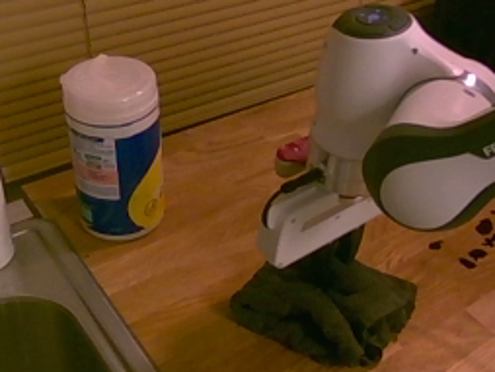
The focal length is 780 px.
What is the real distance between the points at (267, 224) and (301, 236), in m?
0.035
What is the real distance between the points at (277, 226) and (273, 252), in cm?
3.2
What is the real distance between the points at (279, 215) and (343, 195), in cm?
7.1
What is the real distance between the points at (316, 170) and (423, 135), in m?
0.181
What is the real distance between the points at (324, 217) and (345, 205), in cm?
2.8
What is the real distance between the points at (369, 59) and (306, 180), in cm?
14.7
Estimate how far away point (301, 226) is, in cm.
76.2
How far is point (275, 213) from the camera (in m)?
0.747
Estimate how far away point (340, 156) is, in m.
0.736
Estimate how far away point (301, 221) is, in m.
0.756
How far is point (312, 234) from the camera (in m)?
0.783
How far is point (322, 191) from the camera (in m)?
0.764
